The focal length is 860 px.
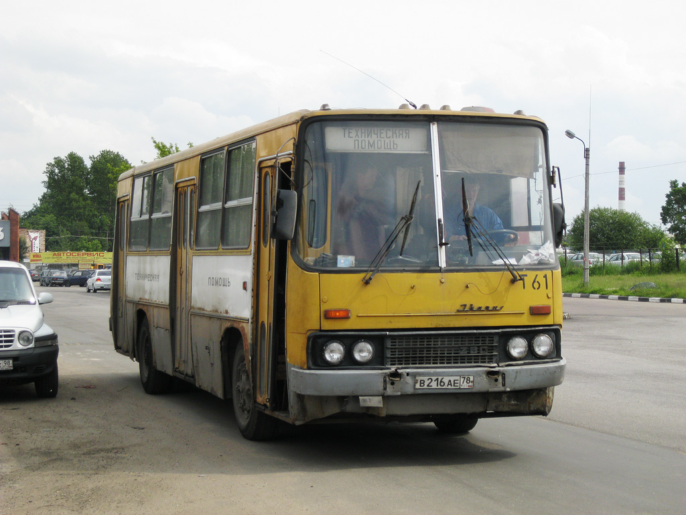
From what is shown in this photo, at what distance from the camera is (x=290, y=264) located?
6.63 meters

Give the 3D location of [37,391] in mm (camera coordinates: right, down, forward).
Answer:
(-3769, 1647, 10602)

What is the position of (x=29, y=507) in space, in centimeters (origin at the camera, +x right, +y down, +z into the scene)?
(-205, 163, 561)

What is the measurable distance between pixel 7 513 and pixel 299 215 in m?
2.90

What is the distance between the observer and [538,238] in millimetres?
6988

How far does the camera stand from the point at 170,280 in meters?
10.1

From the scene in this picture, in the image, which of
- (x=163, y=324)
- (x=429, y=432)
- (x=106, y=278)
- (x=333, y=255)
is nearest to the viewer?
(x=333, y=255)

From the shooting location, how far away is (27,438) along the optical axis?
8.02 m

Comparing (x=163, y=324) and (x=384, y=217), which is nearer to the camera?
(x=384, y=217)

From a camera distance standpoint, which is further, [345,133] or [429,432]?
[429,432]

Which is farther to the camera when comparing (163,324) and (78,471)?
(163,324)

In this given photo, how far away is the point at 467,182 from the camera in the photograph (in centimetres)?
681

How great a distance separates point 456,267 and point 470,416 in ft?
4.34

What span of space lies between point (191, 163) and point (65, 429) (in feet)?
10.4

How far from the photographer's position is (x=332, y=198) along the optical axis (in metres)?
6.64

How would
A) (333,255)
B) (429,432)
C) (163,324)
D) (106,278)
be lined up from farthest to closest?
(106,278) → (163,324) → (429,432) → (333,255)

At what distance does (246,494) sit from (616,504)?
96.0 inches

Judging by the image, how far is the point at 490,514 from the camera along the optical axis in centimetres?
523

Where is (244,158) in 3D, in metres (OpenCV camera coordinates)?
(-0.93, -0.94, 8.14)

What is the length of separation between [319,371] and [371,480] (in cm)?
87

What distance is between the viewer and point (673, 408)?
9.60 m

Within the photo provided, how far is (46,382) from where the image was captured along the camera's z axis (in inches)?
414

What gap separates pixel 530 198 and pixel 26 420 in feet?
18.8
